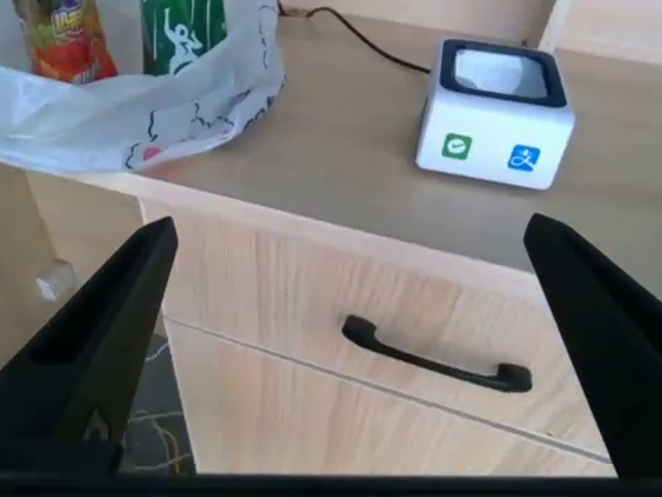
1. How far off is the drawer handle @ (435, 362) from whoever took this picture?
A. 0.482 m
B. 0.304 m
B.
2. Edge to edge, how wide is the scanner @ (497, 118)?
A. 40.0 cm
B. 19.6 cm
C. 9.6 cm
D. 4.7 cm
C.
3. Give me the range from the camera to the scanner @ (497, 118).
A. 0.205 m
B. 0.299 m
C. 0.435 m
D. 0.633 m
B.
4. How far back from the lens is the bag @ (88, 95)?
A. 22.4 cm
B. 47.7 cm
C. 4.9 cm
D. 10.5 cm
A.
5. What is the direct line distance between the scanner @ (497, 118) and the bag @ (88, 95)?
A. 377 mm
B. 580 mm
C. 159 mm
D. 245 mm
D.
